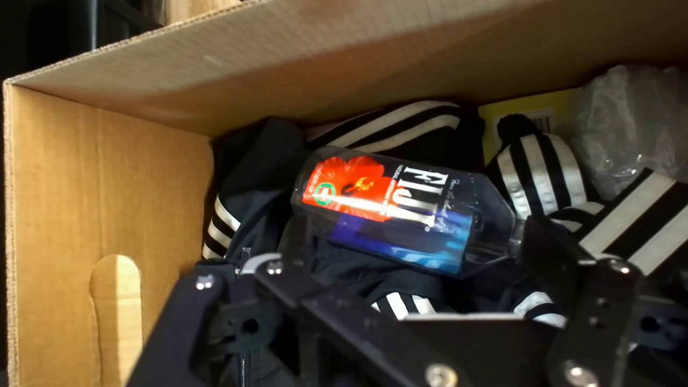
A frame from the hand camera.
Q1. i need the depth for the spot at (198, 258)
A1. 14 in.

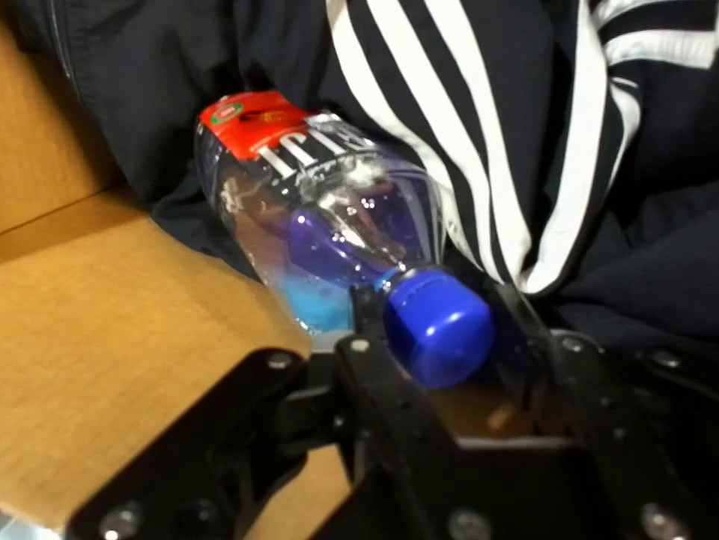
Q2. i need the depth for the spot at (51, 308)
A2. 9 in.

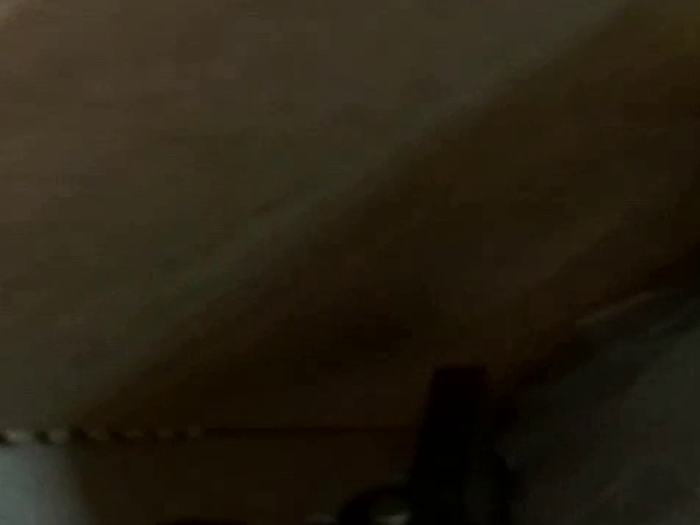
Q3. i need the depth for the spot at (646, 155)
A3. 5 in.

